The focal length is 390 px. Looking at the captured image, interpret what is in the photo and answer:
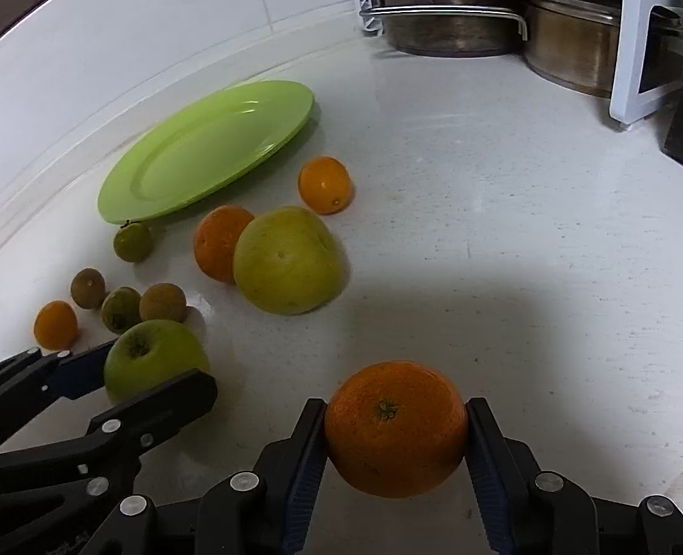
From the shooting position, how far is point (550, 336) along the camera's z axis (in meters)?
0.15

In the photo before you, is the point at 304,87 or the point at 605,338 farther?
the point at 304,87

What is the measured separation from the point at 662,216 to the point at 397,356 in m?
0.19

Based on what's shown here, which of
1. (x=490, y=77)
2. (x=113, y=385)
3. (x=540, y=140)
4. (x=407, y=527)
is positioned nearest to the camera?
(x=407, y=527)

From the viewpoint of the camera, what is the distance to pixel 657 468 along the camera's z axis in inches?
3.92

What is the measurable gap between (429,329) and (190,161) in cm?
27.8

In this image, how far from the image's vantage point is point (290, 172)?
0.28 meters

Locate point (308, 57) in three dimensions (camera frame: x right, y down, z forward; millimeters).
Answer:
(-54, -304, 477)

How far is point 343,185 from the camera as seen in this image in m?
0.22

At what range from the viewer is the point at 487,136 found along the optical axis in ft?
0.85

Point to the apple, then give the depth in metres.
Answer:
(151, 352), 0.143 metres

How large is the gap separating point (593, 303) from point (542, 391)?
0.05 meters

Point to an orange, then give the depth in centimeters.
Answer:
(395, 428), 9.2 centimeters

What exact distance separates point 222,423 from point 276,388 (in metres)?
0.03

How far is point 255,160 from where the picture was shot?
0.26m

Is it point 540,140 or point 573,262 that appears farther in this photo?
point 540,140

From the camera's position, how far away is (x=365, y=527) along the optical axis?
0.12 m

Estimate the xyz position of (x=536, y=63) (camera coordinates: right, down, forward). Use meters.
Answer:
(0.187, -0.222, 0.314)

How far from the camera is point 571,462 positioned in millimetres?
115
